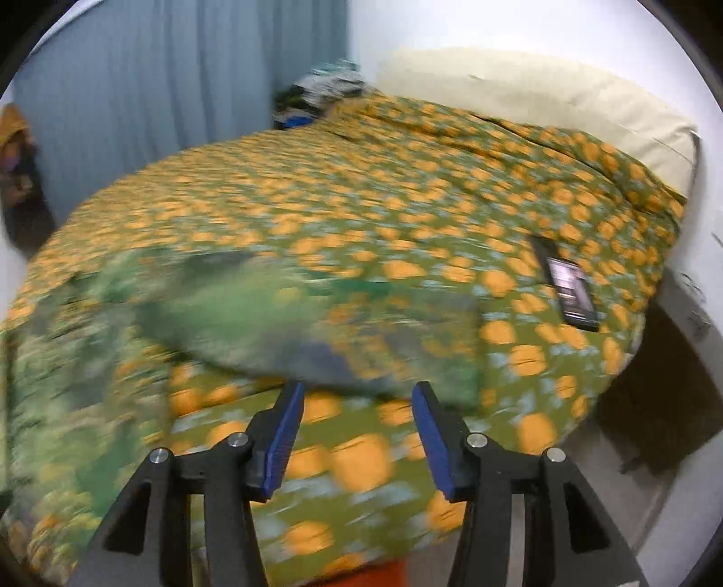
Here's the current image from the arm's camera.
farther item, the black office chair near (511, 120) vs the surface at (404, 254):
not in view
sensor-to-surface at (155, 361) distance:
24.1cm
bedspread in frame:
true
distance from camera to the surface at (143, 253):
38.3cm
